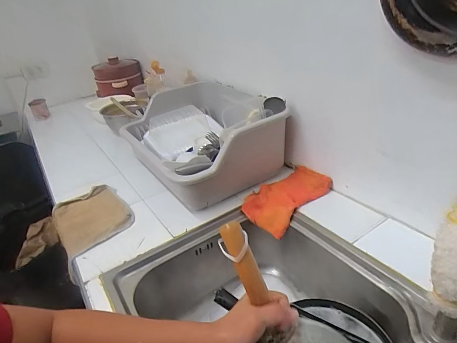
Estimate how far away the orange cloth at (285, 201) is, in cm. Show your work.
Opposite edges: (257, 225), (315, 171)
Real size ≈ 20.0 cm
Apparent size = √((315 - 257)² + (225 - 171)²) = 79 px
Focal length ≈ 320 px
Depth = focal length · real size / apparent size = 320 · 20.0 / 79 = 81.0 cm
